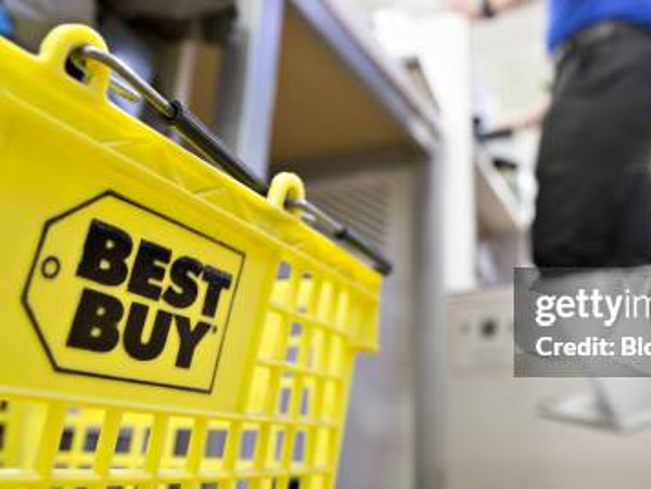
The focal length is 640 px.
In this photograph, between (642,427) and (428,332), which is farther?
(428,332)

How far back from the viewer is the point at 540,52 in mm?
4884

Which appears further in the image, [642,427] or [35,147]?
[642,427]

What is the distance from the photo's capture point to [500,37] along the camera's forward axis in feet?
15.6

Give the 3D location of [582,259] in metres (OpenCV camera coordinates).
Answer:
(0.43, 0.03, 1.03)

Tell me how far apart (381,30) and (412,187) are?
0.60m

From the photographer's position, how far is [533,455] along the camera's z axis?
50.0 inches

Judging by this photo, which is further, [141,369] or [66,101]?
[141,369]

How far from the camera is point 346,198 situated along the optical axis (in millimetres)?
1782

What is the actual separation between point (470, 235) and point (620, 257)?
2.23ft

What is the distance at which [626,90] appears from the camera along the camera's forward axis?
107 centimetres

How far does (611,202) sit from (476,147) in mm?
975

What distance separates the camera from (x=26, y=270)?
1.02 ft

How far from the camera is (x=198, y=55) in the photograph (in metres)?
1.20

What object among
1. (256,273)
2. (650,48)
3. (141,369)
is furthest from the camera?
(650,48)

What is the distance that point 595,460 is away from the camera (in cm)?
119

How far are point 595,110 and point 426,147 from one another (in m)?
0.65

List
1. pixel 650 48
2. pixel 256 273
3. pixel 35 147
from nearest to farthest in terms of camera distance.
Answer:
pixel 35 147
pixel 256 273
pixel 650 48

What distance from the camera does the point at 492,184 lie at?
2.22 meters

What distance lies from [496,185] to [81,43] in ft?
6.89

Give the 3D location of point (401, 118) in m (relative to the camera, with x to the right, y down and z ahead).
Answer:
(0.19, -0.31, 1.53)

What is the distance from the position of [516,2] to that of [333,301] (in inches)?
37.5

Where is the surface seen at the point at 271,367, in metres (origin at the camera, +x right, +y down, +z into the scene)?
(-0.03, 0.08, 0.46)
